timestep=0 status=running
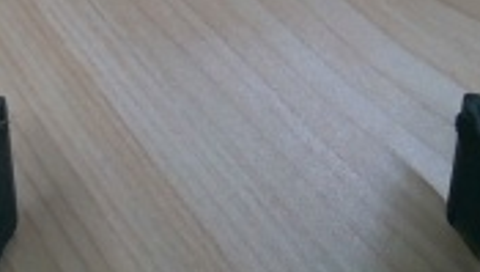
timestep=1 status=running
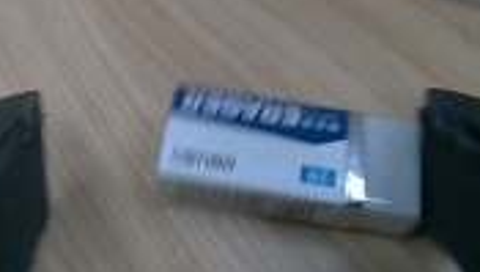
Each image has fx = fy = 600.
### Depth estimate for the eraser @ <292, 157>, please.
roughly 9.9 cm

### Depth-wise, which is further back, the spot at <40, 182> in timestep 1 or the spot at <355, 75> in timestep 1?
the spot at <355, 75> in timestep 1

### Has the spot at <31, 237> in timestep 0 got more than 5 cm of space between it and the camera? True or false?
true

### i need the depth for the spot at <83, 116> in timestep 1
roughly 11.1 cm

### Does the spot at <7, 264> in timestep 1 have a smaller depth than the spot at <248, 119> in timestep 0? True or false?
true

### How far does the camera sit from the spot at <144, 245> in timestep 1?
roughly 10.2 cm

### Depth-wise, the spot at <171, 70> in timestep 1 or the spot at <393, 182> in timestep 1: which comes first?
the spot at <393, 182> in timestep 1

